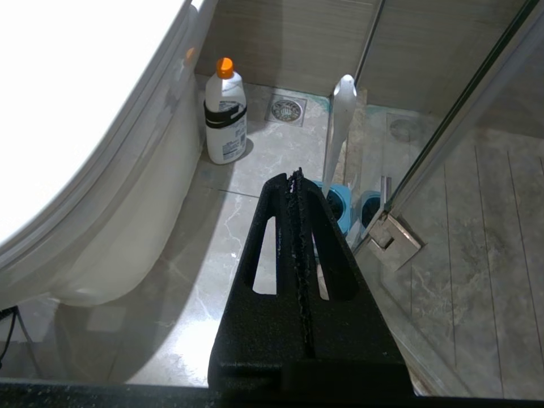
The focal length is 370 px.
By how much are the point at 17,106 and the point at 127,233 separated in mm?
260

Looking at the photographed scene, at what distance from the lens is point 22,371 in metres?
0.60

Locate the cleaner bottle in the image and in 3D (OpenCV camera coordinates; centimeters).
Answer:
(225, 117), at (-9.3, -16.9, 70.8)

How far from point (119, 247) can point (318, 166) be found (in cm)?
48.6

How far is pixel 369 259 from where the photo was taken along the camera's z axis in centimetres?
53.4

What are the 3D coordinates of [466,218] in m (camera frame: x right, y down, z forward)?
(0.188, 0.014, 0.365)

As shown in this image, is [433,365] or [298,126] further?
[298,126]

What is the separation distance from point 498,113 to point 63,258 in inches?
16.65

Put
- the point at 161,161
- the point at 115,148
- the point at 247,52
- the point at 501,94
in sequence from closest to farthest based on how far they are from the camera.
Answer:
the point at 501,94 < the point at 115,148 < the point at 161,161 < the point at 247,52

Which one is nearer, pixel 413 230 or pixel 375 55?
pixel 413 230

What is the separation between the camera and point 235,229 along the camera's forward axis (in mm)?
764

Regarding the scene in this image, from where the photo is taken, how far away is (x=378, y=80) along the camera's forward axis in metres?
0.86

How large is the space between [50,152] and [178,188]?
0.43 metres

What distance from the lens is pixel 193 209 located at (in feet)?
2.53

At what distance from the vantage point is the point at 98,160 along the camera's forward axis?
0.34 meters

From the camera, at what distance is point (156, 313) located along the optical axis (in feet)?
2.18

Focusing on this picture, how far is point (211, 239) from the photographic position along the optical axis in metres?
0.74

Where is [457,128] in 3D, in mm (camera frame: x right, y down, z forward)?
(155, -64, 315)
